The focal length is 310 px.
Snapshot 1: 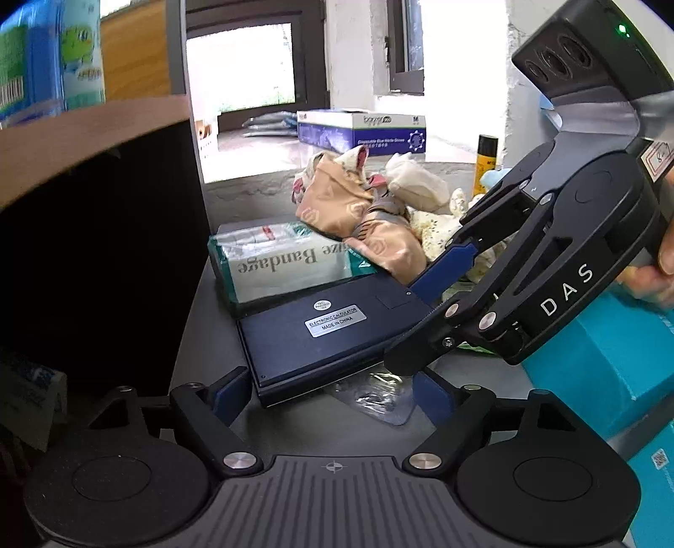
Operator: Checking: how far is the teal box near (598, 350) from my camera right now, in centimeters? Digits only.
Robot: 10.2
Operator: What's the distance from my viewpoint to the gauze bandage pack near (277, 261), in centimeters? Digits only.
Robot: 20.5
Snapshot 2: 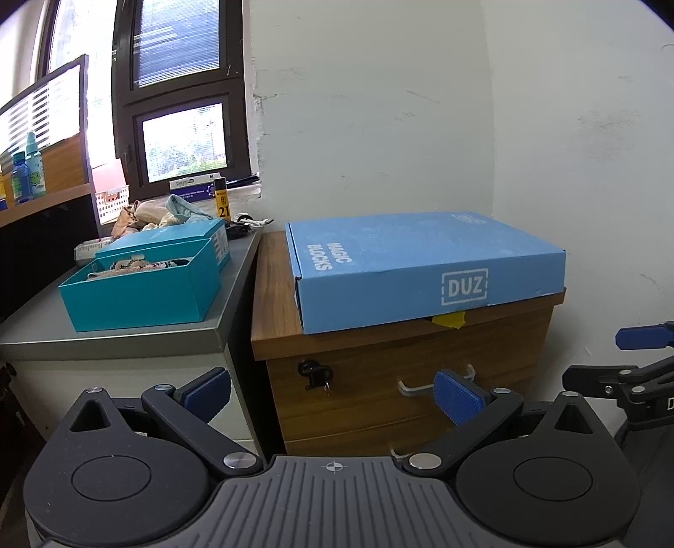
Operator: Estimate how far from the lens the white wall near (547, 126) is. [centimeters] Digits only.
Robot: 46.4
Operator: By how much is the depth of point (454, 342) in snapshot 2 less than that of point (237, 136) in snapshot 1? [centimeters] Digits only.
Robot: 45.9
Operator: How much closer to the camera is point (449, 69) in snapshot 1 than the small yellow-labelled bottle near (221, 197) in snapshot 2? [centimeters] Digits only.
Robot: 13.5
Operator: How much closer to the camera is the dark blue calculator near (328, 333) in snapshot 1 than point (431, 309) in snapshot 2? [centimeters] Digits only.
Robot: 13.3
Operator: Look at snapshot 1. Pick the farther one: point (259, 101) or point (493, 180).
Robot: point (259, 101)
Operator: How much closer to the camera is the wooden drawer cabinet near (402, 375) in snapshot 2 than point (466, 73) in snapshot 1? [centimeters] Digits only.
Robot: 6.7
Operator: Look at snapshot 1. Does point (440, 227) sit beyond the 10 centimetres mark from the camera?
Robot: Yes.
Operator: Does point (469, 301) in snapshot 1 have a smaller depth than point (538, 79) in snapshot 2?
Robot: Yes.
